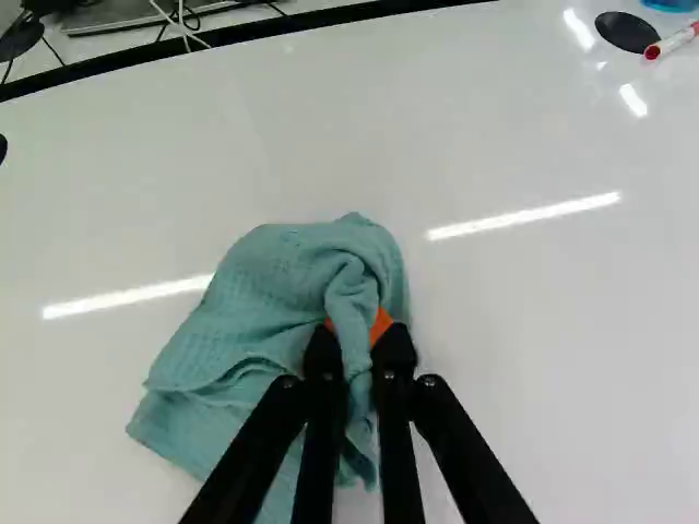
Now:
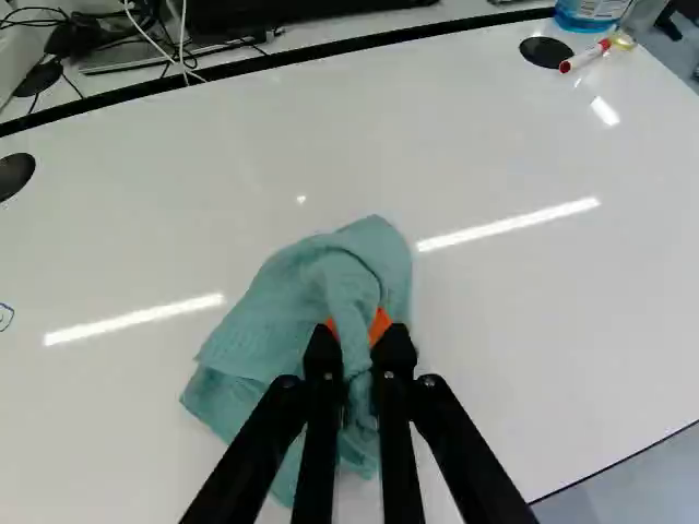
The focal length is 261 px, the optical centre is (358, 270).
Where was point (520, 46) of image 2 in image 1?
[596, 23]
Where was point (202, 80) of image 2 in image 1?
[205, 45]
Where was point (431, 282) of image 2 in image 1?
[491, 329]
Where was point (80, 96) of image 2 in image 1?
[61, 63]
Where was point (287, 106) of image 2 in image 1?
[309, 82]
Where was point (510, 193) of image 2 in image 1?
[592, 212]
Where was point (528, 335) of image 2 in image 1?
[614, 409]
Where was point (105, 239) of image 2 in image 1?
[80, 247]
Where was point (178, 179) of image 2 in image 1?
[171, 172]
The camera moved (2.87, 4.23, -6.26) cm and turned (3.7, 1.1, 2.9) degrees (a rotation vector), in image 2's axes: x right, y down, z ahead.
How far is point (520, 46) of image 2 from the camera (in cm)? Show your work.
Match in image 1: (596, 23)
Lens distortion: too large to triangulate
Depth by eye ≈ 41.4 cm
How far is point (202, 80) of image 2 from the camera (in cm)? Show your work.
Match in image 1: (205, 45)
Lens distortion: small
With the camera's turn undone = (205, 45) rotated by (-3.7, -1.1, -2.9) degrees = (196, 78)
Shift in x = 196 - 202 = -6 px, too small to triangulate
Depth by eye ≈ 40.8 cm
